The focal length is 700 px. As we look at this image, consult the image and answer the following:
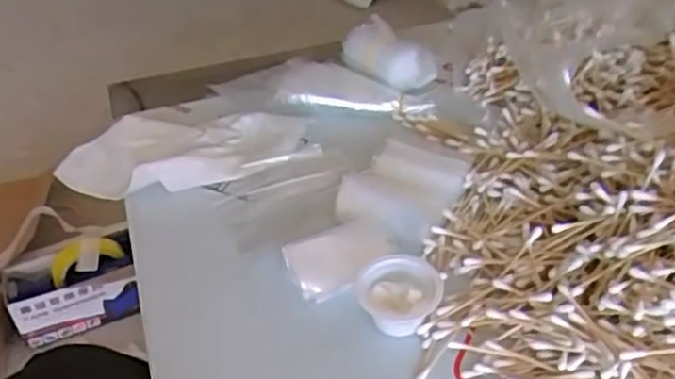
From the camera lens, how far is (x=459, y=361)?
0.420 metres

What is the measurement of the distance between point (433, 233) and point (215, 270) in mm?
157

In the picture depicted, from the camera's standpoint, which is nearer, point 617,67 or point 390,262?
point 390,262

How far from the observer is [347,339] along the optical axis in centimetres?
44.2

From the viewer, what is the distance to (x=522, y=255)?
1.506 ft

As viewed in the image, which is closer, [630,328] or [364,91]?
[630,328]

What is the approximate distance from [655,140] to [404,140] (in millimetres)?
193

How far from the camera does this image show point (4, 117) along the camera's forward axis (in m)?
1.490

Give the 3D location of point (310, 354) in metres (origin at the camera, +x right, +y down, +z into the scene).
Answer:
(-0.017, 0.103, 0.437)

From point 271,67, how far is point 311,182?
0.186 metres

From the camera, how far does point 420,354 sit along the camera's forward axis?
430 mm

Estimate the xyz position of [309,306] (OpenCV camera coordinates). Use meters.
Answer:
(-0.018, 0.077, 0.456)

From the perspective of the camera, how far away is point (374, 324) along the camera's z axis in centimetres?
44.2

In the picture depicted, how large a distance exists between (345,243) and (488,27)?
0.275 metres

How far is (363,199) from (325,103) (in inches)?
5.56

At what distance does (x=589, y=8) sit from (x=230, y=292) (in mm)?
380

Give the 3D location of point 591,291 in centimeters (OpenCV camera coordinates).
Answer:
(15.6, 6.3, 42.7)

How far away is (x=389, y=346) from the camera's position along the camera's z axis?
0.435 meters

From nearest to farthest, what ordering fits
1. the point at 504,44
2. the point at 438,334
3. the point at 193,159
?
the point at 438,334 → the point at 193,159 → the point at 504,44

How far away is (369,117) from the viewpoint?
60.7cm

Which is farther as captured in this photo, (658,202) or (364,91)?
(364,91)

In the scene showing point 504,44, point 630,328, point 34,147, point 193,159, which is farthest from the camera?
point 34,147

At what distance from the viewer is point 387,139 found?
56.3 cm
